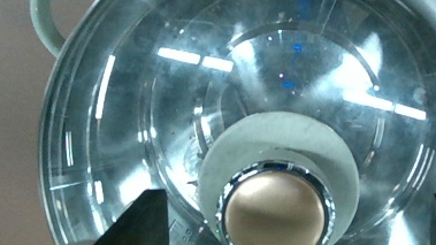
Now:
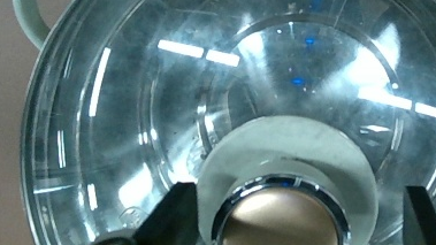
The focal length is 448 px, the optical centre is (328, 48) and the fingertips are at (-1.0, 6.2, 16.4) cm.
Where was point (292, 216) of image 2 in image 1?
[285, 196]
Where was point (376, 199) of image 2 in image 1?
[358, 186]
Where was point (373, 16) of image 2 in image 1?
[355, 24]
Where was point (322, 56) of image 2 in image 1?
[310, 61]
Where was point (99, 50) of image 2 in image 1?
[106, 57]
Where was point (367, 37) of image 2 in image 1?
[350, 43]
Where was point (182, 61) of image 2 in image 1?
[181, 66]
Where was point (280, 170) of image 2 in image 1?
[274, 157]
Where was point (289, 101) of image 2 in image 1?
[281, 100]
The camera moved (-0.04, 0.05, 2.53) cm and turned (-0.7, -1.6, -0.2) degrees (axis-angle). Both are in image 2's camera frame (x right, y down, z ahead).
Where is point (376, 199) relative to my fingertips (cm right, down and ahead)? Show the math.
In image 1: (358, 186)
Lens distortion: small
Without the rotation = (358, 186) rotated by (0.7, 1.6, 0.2) degrees = (370, 180)
Disparity in y = 180 - 199 = -19 px
Pixels from centre = 180 - 48 = 132 px
Depth = (focal length * move down - pixels from centre * move ahead) / disparity = (448 * 0.05 - 132 * 2.53) / (-19) = (22.4 - 333.96) / (-19) = -311.56 / (-19) = 16.4 cm
Right of the camera = (x - centre x) * depth / focal length = (376 - 328) * 16.4 / 448 = 1.8 cm
Down from the camera = (y - centre y) * depth / focal length = (199 - 48) * 16.4 / 448 = 5.5 cm
Offset = (right, down, depth) - fingertips = (1.8, 5.5, 16.4) - (-1.0, 6.2, 16.4) = (2.8, -0.7, 0.0) cm
Would the fingertips close on that exact spot? maybe
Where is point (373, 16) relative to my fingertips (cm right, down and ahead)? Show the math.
In image 1: (355, 24)
Lens distortion: small
Without the rotation = (355, 24) rotated by (0.7, 1.6, 0.2) degrees = (368, 19)
Disparity in x = 368 - 373 = -5 px, too small to triangulate
Depth by eye: about 24.5 cm
Right of the camera = (x - centre x) * depth / focal length = (373 - 328) * 24.5 / 448 = 2.5 cm
Down from the camera = (y - centre y) * depth / focal length = (16 - 48) * 24.5 / 448 = -1.8 cm
Offset = (right, down, depth) - fingertips = (2.5, -1.8, 24.5) - (-1.0, 6.2, 16.4) = (3.5, -8.0, 8.1) cm
Would the fingertips close on that exact spot? no
